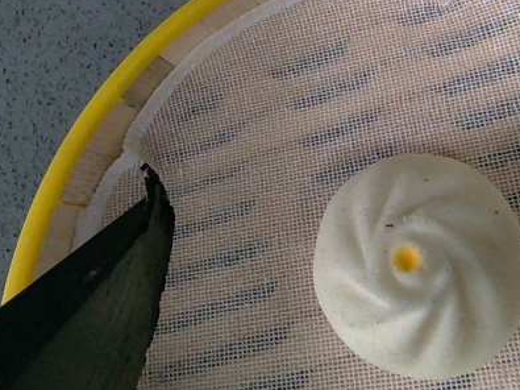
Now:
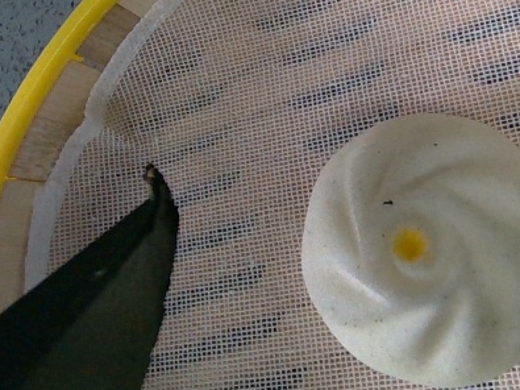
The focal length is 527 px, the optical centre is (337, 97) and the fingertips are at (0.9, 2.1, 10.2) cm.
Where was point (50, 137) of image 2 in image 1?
[94, 167]
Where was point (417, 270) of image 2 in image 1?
[413, 280]
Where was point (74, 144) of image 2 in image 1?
[112, 173]
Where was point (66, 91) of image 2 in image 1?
[110, 128]
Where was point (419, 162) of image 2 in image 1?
[413, 193]
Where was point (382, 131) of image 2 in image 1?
[382, 167]
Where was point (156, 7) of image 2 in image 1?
[188, 57]
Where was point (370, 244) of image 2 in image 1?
[374, 258]
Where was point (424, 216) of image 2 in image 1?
[418, 237]
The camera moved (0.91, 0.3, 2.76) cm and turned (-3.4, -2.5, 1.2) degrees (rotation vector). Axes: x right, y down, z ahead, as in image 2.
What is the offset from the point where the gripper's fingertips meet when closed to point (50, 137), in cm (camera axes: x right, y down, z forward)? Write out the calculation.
Same point in image 1: (94, 167)
Lens distortion: small
With the camera's turn undone = (94, 167) rotated by (3.4, 2.5, -1.2) degrees = (124, 139)
Shift in x = 124 - 50 = 74 px
Pixels from centre = 124 - 337 = -213 px
Depth = (focal length · move right - pixels from centre · move ahead) / shift = (527 · 0.91 - (-213) · 2.76) / 74 = (479.57 - (-587.88)) / 74 = 1067.45 / 74 = 14.4 cm
Right of the camera = (x - centre x) · depth / focal length = (50 - 337) · 14.4 / 527 = -7.8 cm
Down from the camera = (y - centre y) · depth / focal length = (137 - 97) · 14.4 / 527 = 1.1 cm
From the fingertips = (right, down, depth) - fingertips = (-7.8, 1.1, 14.4) - (0.9, 2.1, 10.2) = (-8.7, -1.0, 4.2) cm
Between the fingers? no
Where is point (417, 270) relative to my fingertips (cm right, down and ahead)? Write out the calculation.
Same point in image 1: (413, 280)
Lens distortion: small
With the camera's turn undone = (413, 280) rotated by (3.4, 2.5, -1.2) degrees = (438, 245)
Shift in y = 245 - 270 = -25 px
Pixels from centre = 245 - 97 = 148 px
Depth = (focal length · move down - pixels from centre · move ahead) / shift = (527 · 0.3 - 148 · 2.76) / (-25) = (158.1 - 408.48) / (-25) = -250.38 / (-25) = 10.0 cm
Right of the camera = (x - centre x) · depth / focal length = (417 - 337) · 10.0 / 527 = 1.5 cm
Down from the camera = (y - centre y) · depth / focal length = (270 - 97) · 10.0 / 527 = 3.3 cm
From the fingertips = (right, down, depth) - fingertips = (1.5, 3.3, 10.0) - (0.9, 2.1, 10.2) = (0.6, 1.2, -0.2) cm
Between the fingers? yes
